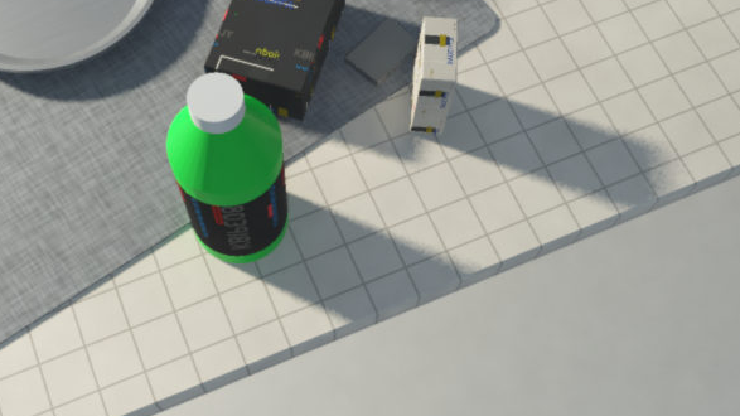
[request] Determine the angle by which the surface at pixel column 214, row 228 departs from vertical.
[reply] Approximately 0 degrees.
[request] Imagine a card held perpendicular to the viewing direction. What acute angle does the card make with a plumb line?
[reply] Approximately 66 degrees.
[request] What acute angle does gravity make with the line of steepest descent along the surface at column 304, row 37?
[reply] Approximately 90 degrees.
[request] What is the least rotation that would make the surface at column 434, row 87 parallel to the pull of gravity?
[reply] Approximately 0 degrees.
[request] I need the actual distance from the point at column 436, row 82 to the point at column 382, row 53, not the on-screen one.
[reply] Approximately 9.6 cm.
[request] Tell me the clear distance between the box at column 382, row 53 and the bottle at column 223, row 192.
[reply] Approximately 11.2 cm.
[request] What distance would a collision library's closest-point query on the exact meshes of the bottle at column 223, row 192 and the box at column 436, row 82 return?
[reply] Approximately 10.7 cm.
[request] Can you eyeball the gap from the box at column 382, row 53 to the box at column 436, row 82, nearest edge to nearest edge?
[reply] Approximately 1.2 cm.
